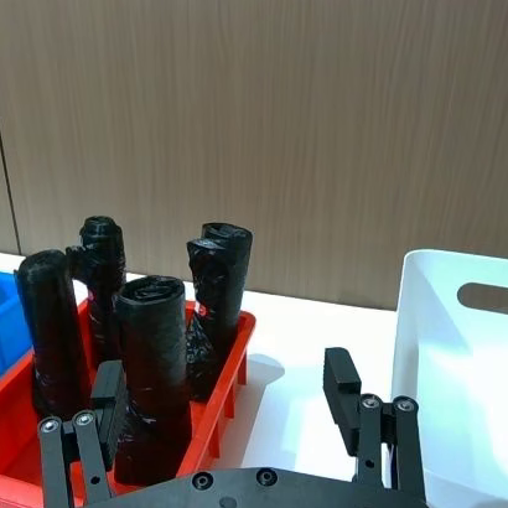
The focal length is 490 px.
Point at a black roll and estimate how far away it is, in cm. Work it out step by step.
Pixel: (60, 383)
Opposite edges: (31, 338), (79, 331)
Size in pixels = √((79 - 31)² + (338 - 331)²) = 49 px
Physical size ≈ 3.7 cm
Distance from the camera = focal length · physical size / size in pixels = 490 · 3.7 / 49 = 37.0 cm
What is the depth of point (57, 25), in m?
0.61
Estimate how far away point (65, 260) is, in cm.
37.9
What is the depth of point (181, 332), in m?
0.34
